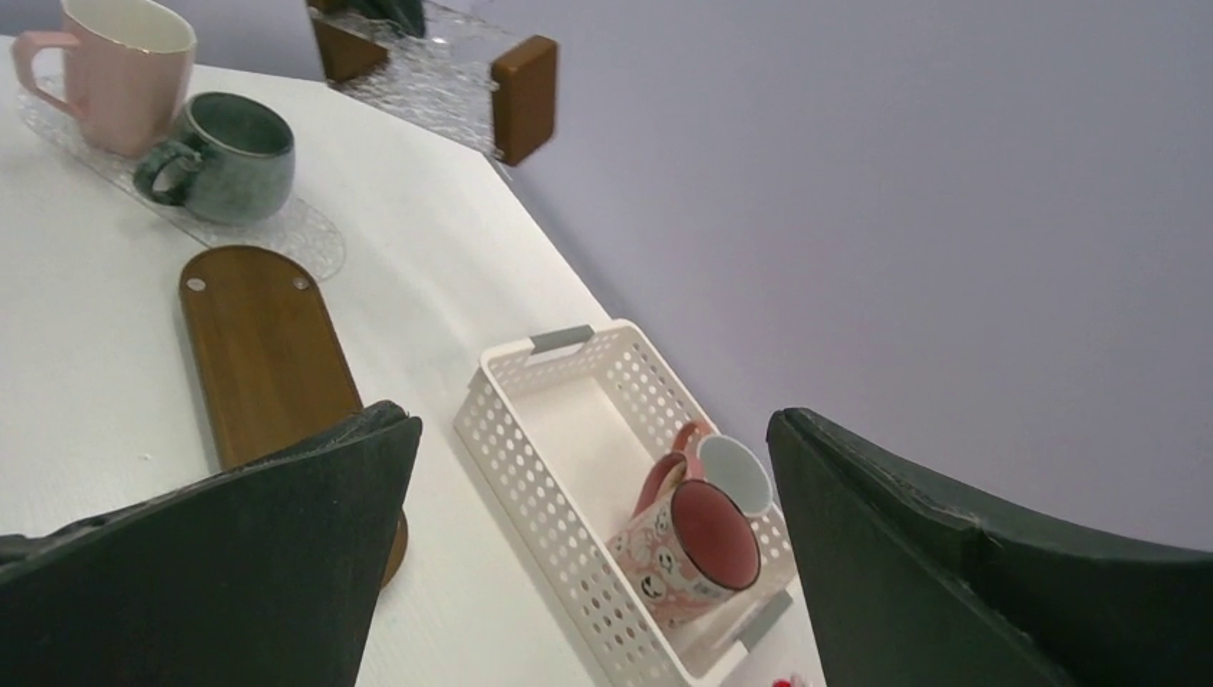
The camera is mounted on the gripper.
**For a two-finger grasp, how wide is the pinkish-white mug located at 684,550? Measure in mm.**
That'd be about 101 mm.

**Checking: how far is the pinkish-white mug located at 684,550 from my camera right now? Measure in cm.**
About 41.9 cm from the camera.

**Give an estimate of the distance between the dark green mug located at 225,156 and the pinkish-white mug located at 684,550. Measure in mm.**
~458 mm

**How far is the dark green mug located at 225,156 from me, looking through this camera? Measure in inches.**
The dark green mug located at 225,156 sits about 18.9 in away.

